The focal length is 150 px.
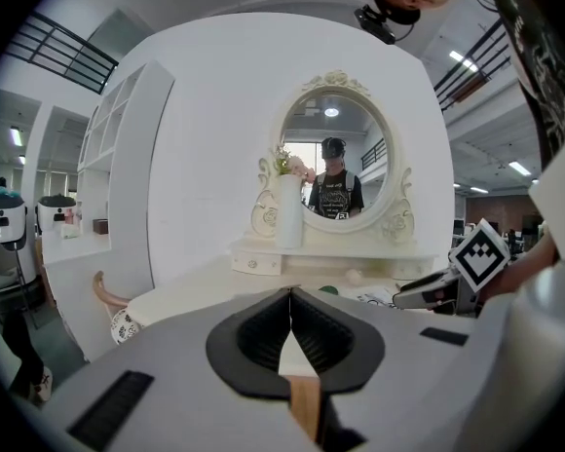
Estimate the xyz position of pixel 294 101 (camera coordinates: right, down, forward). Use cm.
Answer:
(4.5, -50.8, 48.8)

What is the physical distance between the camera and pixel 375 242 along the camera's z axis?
0.506 metres

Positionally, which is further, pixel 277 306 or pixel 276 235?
pixel 276 235

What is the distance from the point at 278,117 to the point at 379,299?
70.6 cm

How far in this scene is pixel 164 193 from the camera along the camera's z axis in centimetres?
67.7

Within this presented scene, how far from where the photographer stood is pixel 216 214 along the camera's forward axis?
2.027 ft

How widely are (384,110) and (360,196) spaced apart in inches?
15.76

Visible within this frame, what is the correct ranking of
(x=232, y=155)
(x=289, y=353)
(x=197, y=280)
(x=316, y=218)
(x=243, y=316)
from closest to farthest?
1. (x=243, y=316)
2. (x=289, y=353)
3. (x=197, y=280)
4. (x=316, y=218)
5. (x=232, y=155)

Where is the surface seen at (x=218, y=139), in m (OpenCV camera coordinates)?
(-0.296, -0.392, 0.586)

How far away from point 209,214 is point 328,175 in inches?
21.09

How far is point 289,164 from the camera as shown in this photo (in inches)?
17.12

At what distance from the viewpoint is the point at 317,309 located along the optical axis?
0.252 feet

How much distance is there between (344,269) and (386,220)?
0.820 ft

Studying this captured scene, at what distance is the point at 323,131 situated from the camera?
1.728 feet

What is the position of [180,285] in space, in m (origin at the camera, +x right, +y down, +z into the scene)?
(-0.275, 0.163, 0.341)

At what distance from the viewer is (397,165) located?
18.03 inches

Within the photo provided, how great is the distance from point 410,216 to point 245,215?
67.1cm

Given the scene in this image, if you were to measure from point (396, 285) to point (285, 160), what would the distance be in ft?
1.699

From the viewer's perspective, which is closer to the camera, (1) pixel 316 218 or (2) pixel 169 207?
(1) pixel 316 218

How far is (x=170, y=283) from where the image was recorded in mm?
343

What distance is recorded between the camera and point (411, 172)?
1.498 feet

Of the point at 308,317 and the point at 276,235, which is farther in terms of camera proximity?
the point at 276,235

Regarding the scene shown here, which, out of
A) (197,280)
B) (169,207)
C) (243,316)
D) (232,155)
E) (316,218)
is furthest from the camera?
(169,207)
